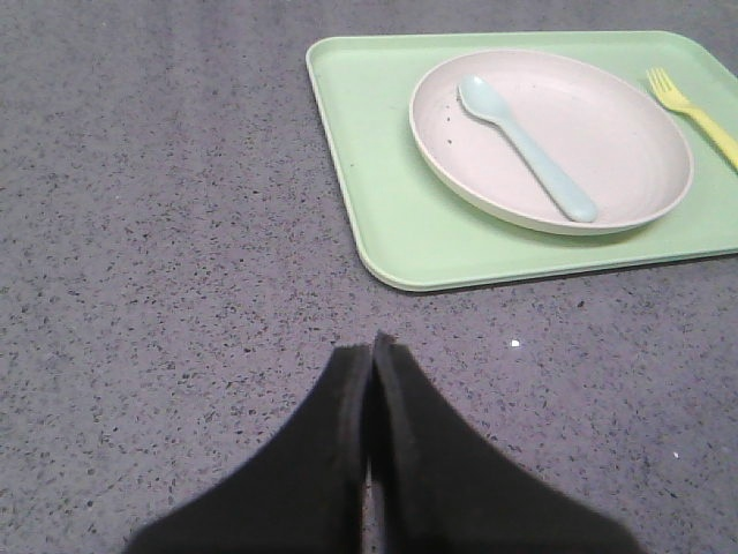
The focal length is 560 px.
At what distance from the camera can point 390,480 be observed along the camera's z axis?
3.20 inches

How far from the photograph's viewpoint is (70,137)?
38.4cm

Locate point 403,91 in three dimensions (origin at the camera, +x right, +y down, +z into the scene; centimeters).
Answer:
(2.7, -12.9, 45.9)

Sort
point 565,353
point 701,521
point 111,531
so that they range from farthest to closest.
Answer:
point 565,353 > point 701,521 > point 111,531

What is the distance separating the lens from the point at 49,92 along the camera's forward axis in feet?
1.358

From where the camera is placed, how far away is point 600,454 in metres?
0.277

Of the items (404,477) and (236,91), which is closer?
(404,477)

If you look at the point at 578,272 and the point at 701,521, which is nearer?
the point at 701,521

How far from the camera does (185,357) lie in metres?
0.287

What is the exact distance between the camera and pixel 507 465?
0.074 meters

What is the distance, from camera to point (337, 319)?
31.2 centimetres

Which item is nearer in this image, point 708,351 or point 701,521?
point 701,521

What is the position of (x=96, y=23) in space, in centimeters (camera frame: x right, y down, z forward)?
(-23.1, -19.2, 48.0)

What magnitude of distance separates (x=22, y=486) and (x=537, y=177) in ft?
1.108

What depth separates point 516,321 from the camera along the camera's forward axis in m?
0.323

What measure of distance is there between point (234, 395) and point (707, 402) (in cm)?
24.6

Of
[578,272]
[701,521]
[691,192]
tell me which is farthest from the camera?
[691,192]

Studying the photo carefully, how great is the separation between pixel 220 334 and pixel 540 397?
0.556 ft

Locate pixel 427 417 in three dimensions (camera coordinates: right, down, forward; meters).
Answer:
(0.009, 0.025, 0.086)

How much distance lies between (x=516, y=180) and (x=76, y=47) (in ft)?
1.178

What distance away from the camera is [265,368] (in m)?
0.288

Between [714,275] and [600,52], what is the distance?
264 millimetres

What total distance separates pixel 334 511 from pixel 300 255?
27.9 cm
